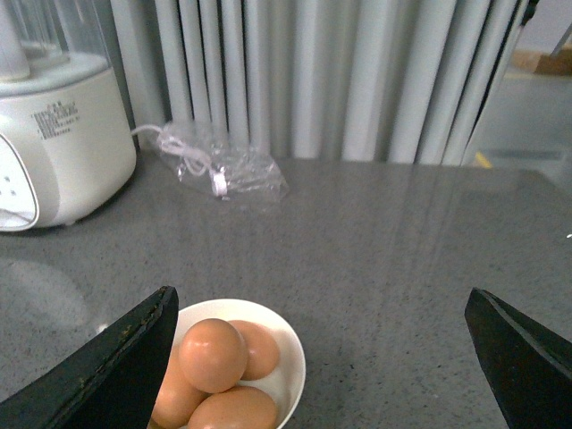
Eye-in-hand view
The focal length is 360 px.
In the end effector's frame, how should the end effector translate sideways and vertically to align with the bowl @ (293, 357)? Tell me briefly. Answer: Move the gripper 3 mm left and 146 mm down.
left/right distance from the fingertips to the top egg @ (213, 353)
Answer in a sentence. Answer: The left/right displacement of the top egg @ (213, 353) relative to the tool tip is 53 mm left.
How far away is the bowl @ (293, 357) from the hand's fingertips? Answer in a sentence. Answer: Right now, the bowl @ (293, 357) is 175 mm from the gripper tips.
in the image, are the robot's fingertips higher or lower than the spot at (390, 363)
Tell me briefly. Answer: In the image, the robot's fingertips appear higher than the spot at (390, 363).
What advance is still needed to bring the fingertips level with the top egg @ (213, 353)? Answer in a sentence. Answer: Moving straight along its axis, the tool tip reaches the level of the top egg @ (213, 353) after 69 mm.
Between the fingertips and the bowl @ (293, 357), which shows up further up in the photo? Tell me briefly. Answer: In the photo, the fingertips appear further up.
